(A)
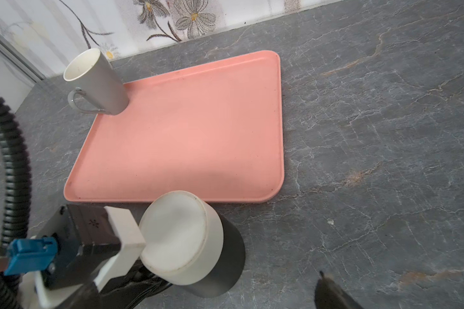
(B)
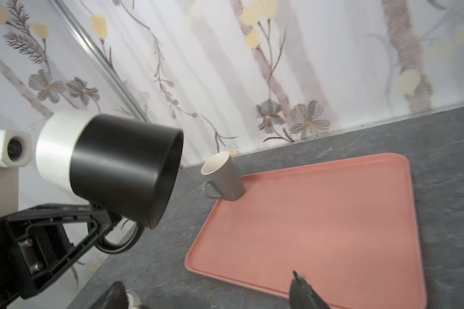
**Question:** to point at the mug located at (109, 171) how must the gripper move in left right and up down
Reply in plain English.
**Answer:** 70 mm left and 14 mm up in the tool frame.

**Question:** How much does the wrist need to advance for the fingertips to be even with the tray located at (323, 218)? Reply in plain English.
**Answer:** Roughly 230 mm ahead of the tips.

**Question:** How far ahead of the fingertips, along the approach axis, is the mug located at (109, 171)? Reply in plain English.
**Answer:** About 82 mm, forward only.

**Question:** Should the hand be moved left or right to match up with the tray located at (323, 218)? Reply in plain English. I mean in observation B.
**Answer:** I'm going with right.

